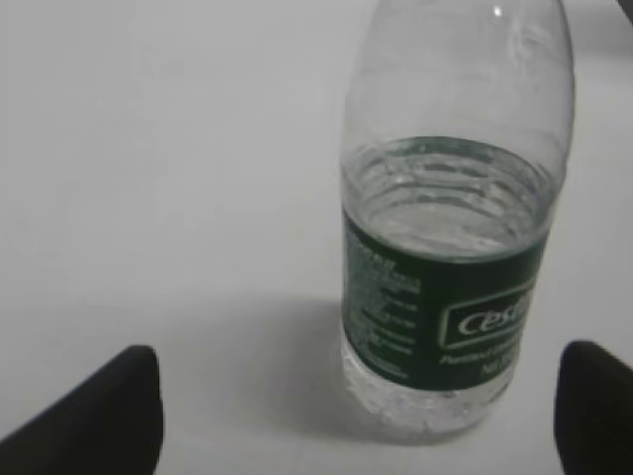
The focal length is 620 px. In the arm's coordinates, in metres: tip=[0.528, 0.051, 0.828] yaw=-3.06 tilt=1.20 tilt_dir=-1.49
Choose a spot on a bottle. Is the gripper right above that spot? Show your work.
Bottle: pixel (452, 195)
Going straight down, the gripper lands: below the picture
Error right in the picture ≈ 0.023 m
Error up in the picture ≈ 0.046 m
Picture right, in the arm's axes = (cos(yaw), sin(yaw)) = (cos(-3.06), sin(-3.06)) = (-0.997, -0.082)
Picture up, in the arm's axes = (-sin(yaw), cos(yaw)) = (0.082, -0.997)
Move = error right × picture right + error up × picture up = 0.023 × (-0.997, -0.082) + 0.046 × (0.082, -0.997) = (-0.019, -0.048) m
New position = tip + move = (0.528, 0.051) + (-0.019, -0.048) = (0.509, 0.003) m
Distance to move = √((-0.019)² + (-0.048)²) = 0.052 m
Lined up (within 0.02 m)? 0.052 ≥ 0.02, so no
